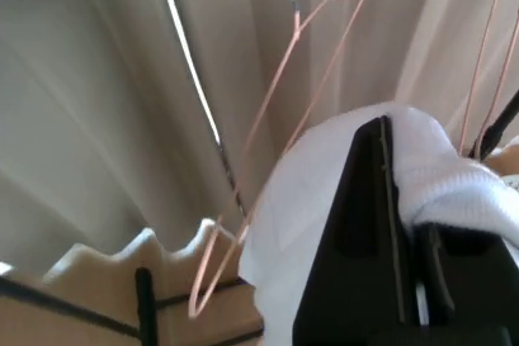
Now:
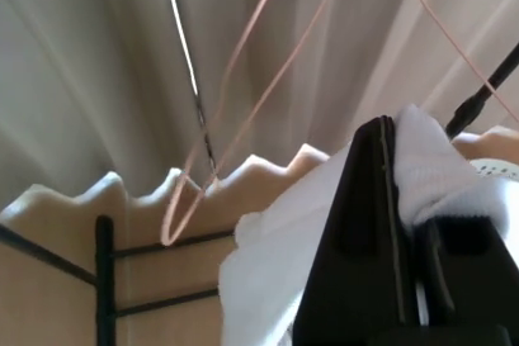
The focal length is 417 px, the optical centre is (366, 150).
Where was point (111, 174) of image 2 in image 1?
[145, 230]
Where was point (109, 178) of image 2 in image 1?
[144, 233]
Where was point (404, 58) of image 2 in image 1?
[416, 88]
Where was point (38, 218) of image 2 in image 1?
[81, 278]
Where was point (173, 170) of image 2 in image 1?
[205, 221]
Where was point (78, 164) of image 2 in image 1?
[114, 223]
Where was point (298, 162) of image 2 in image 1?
hidden
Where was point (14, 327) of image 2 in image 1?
out of view
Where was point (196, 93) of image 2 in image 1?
[219, 147]
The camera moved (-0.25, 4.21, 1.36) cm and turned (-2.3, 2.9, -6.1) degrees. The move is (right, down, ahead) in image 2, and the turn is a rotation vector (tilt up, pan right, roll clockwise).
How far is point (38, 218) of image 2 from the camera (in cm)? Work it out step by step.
Same point in image 1: (81, 278)
Lens distortion: too large to triangulate
Estimated depth ≈ 119.9 cm
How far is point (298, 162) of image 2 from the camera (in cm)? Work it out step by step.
Same point in image 1: hidden, so can't triangulate
Estimated depth ≈ 145.8 cm
